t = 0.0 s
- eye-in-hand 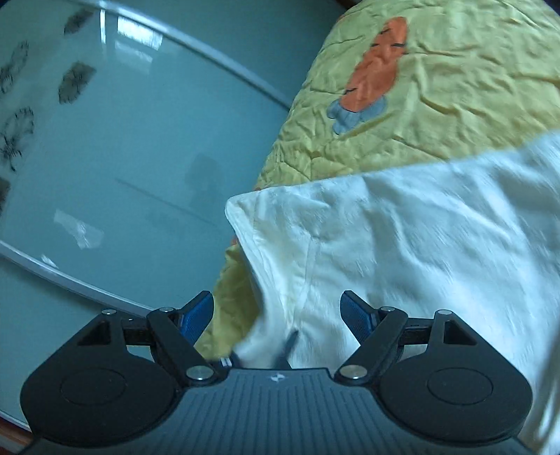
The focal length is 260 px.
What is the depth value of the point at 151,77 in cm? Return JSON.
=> {"result_cm": 55}
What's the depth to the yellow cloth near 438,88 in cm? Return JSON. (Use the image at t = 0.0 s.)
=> {"result_cm": 19}
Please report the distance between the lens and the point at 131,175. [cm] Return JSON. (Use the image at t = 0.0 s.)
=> {"result_cm": 56}
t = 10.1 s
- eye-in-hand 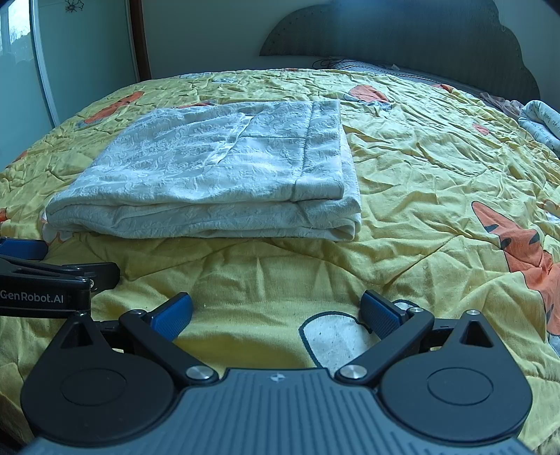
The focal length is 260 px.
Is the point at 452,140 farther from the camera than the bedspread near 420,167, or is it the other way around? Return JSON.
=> {"result": "point at 452,140"}
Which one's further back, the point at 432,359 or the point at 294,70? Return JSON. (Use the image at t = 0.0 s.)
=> {"result": "point at 294,70"}
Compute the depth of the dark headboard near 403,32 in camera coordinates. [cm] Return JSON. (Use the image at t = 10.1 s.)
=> {"result_cm": 99}
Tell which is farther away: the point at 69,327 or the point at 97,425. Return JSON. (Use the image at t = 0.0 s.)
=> {"result": "point at 69,327"}
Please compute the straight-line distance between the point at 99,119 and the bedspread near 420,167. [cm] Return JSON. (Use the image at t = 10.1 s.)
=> {"result_cm": 59}
